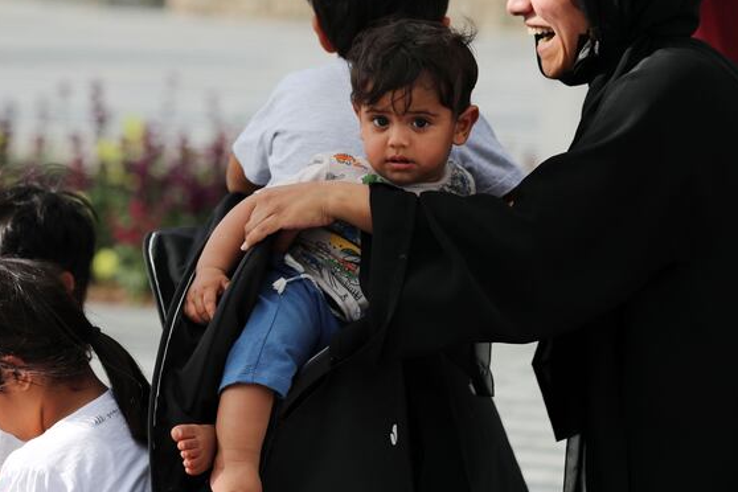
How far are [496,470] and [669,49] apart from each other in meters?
1.00

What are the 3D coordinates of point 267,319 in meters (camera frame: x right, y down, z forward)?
(-0.15, 0.11, 4.76)

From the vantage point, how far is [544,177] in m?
4.48

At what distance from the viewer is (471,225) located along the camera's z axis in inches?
175

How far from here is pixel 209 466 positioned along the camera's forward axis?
480cm

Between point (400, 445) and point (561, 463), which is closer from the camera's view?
point (400, 445)

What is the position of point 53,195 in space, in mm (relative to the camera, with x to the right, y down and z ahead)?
(-612, -99, 6418)

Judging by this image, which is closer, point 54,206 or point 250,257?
point 250,257

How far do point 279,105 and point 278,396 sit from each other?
2.91ft

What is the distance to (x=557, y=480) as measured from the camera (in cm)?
985

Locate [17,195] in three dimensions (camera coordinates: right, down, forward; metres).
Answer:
(-0.68, -0.10, 6.41)

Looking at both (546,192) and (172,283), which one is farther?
(172,283)

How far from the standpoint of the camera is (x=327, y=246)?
4864mm

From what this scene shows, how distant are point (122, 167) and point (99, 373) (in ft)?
12.5

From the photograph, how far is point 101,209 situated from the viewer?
14.5m

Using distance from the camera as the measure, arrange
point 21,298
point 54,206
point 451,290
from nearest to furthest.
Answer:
point 451,290 → point 21,298 → point 54,206

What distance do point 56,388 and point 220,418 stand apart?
2.40 ft

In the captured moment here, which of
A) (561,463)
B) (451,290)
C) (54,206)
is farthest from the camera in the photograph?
(561,463)

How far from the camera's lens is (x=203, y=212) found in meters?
14.2

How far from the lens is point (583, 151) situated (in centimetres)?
447

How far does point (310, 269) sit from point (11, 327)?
0.63 meters

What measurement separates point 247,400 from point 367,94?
19.0 inches

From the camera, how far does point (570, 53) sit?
4.75 meters
